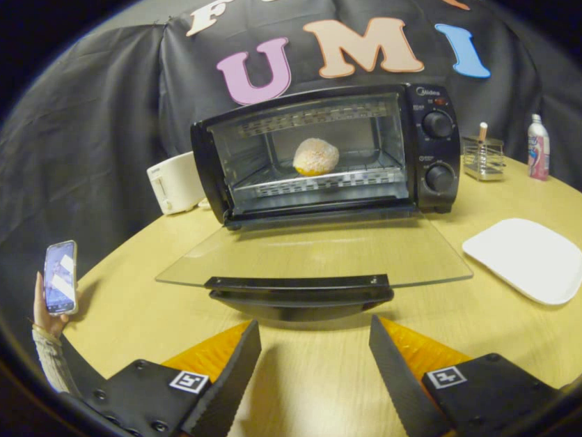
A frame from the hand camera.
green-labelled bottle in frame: no
white appliance position in the image: (175, 182)
the toaster oven door at pixel (312, 254) camera distance: 26.3 cm
